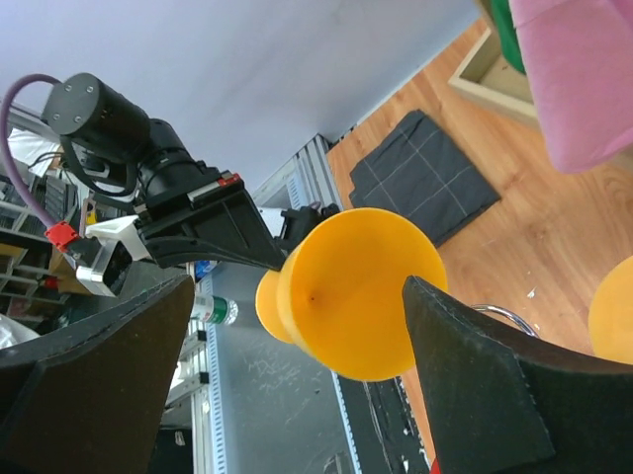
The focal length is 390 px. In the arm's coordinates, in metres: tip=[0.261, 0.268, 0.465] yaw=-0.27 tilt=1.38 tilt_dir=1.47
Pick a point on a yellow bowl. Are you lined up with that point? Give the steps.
Yellow bowl: at (341, 280)
Going straight down, the gripper lands at: (394, 318)
Offset right in the picture ≈ -0.021 m
Offset up in the picture ≈ 0.021 m
Picture right, in the arm's axes = (cos(yaw), sin(yaw)) = (cos(-0.27), sin(-0.27)) = (0.964, -0.267)
Picture up, in the arm's axes = (-sin(yaw), cos(yaw)) = (0.267, 0.964)
Move = offset right * picture right + offset up * picture up = -0.021 * (0.964, -0.267) + 0.021 * (0.267, 0.964) = (-0.015, 0.026) m
Target = tip + move = (0.261, 0.268) + (-0.015, 0.026) = (0.246, 0.294) m
Length of the move = sqrt((-0.015)^2 + 0.026^2) = 0.030 m
Lined up (within 0.02 m)? 0.030 >= 0.02, so no
